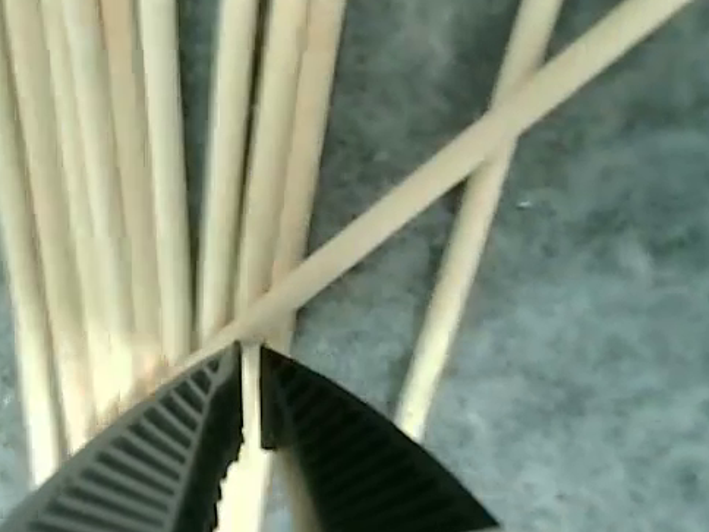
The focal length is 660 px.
Which is further off, the slanted chopstick at x=510, y=107 or pixel x=706, y=380? Format: JSON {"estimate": "pixel x=706, y=380"}
For this image, determine the depth of pixel x=198, y=109. Report lengths in mm. Format: JSON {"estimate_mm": 114}
Who is nearer to the camera, pixel x=690, y=353 or pixel x=544, y=74? Format: JSON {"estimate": "pixel x=544, y=74"}
